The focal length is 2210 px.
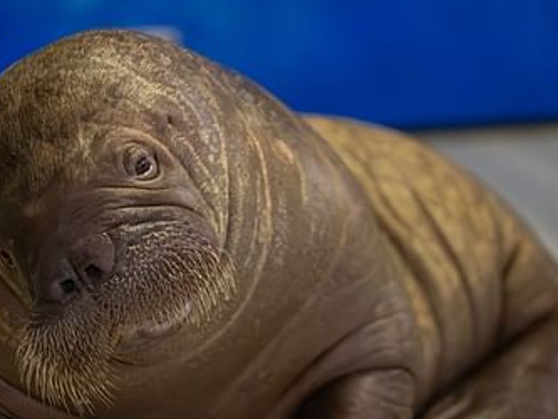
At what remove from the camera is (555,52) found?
899 cm

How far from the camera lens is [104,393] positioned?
12.5 feet

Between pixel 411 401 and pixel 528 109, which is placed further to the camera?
pixel 528 109

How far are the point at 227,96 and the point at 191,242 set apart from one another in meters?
0.44

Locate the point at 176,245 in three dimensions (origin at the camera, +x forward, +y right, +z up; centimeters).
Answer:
(349, -16, -6)

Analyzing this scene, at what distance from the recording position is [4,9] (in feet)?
26.4

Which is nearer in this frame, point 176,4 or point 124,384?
point 124,384

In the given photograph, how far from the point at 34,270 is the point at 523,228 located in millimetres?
1885

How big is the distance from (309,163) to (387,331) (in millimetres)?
346

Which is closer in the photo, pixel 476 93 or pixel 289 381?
pixel 289 381

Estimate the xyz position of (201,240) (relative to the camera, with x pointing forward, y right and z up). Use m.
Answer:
(3.55, -0.12, -0.05)

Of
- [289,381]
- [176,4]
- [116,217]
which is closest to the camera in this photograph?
[116,217]

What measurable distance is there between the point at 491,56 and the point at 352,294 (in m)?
4.94

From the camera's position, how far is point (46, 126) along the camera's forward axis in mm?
3498

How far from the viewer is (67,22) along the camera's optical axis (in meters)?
8.20

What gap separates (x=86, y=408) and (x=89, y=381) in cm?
23

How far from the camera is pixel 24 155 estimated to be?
3.48 meters

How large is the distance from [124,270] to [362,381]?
78 cm

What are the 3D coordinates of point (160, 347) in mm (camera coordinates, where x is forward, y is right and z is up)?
(3780, -204, -237)

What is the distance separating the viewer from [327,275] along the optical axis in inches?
157

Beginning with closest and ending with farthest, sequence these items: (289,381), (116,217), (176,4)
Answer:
1. (116,217)
2. (289,381)
3. (176,4)

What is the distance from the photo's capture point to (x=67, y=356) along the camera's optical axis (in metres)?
3.48

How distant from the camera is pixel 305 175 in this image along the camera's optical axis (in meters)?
4.01
